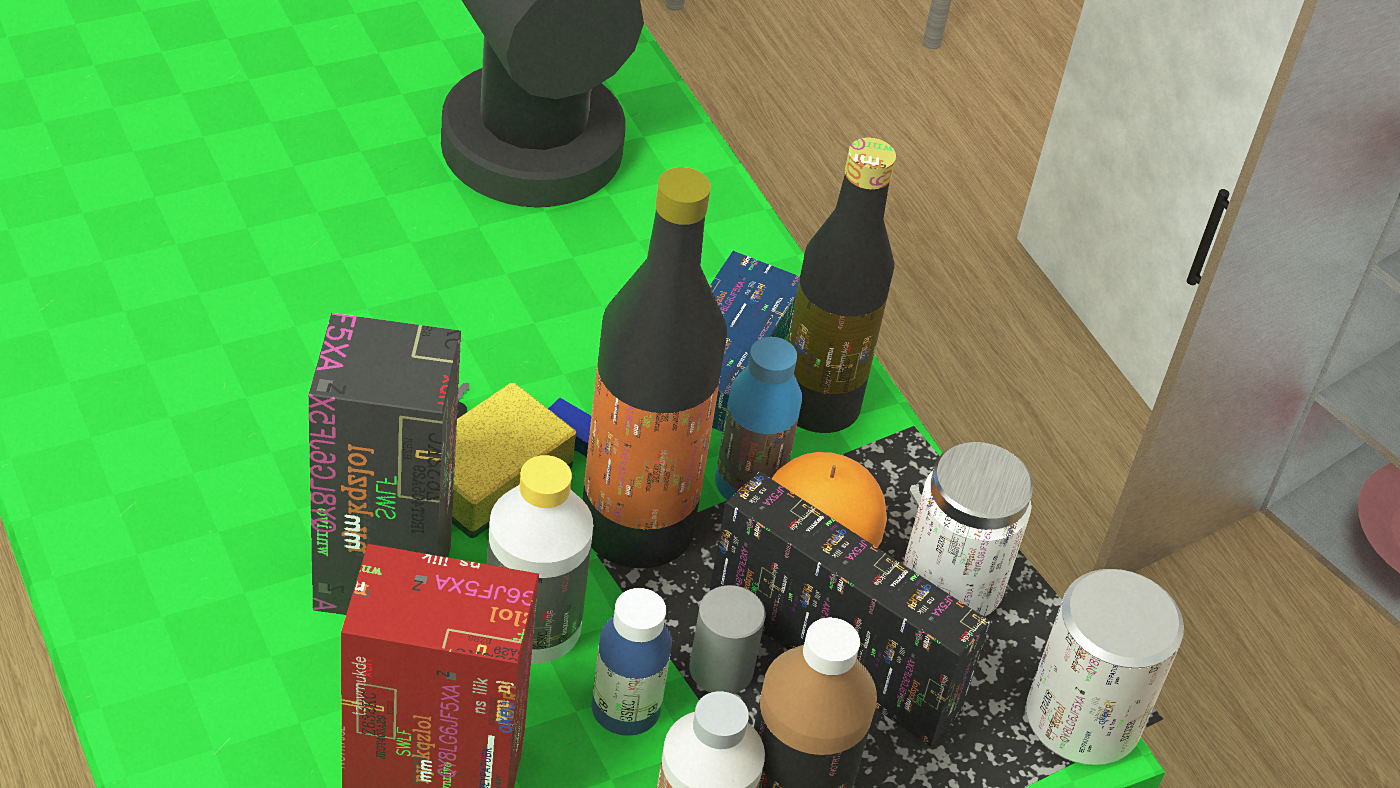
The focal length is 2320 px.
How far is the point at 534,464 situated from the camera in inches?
53.85

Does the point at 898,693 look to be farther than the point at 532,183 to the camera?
No

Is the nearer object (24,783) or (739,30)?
(24,783)

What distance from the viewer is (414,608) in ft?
4.11

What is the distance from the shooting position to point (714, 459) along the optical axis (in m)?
1.58

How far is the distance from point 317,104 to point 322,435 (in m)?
0.52

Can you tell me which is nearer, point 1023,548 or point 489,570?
point 489,570

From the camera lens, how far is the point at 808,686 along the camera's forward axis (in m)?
1.29

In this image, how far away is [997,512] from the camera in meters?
1.43

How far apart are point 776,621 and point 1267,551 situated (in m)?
1.46

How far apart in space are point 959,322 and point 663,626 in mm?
1677

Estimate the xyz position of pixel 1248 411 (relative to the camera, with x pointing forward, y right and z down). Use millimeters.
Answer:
(2603, 616, 20)

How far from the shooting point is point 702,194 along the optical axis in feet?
4.30

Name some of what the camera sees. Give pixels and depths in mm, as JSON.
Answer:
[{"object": "bottle", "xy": [632, 664], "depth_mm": 1367}, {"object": "jar", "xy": [971, 523], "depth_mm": 1432}]

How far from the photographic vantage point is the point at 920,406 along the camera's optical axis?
288.1 centimetres

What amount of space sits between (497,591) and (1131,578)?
1.299ft

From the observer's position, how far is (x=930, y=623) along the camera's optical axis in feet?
4.53

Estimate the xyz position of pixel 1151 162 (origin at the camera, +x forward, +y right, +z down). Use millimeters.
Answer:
(2777, 541, -278)
